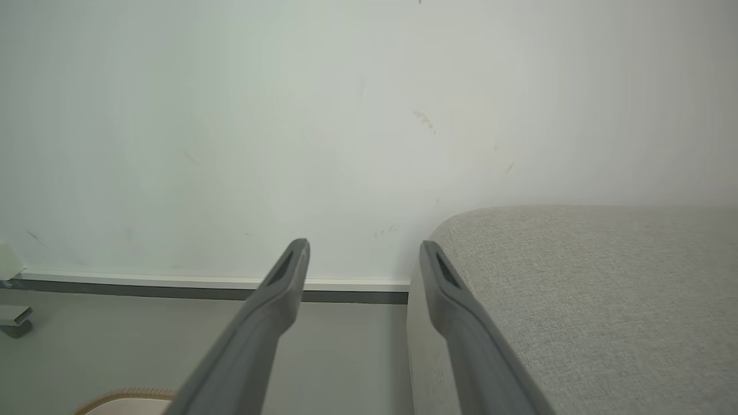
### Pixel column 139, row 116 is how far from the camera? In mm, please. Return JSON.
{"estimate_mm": 480}

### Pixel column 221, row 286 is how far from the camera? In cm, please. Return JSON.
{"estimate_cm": 68.2}

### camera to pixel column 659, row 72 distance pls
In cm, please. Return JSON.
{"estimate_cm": 40.9}

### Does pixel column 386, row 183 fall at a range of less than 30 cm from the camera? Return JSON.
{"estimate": false}

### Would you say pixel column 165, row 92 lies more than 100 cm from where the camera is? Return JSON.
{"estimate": false}

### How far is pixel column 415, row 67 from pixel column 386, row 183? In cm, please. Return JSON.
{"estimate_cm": 19.8}

